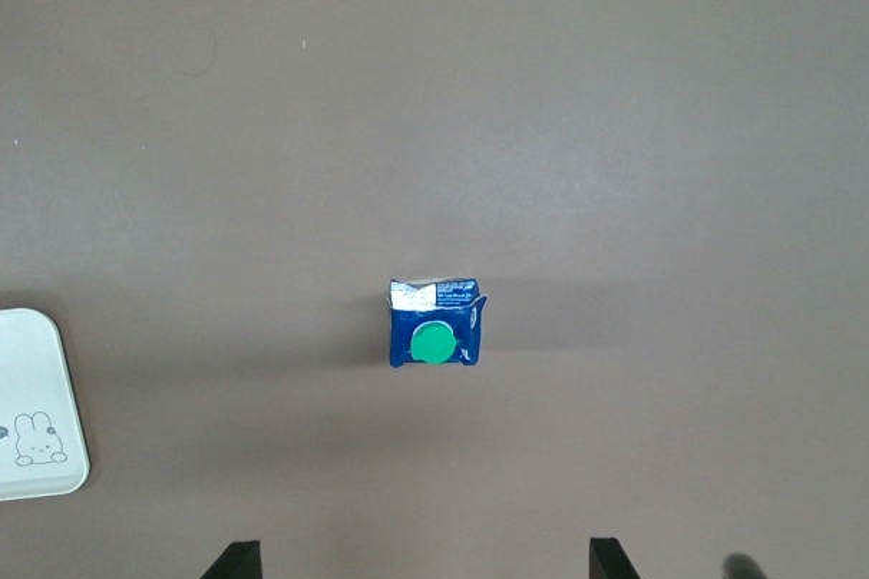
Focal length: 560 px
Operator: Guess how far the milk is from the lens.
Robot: It's 16.4in away.
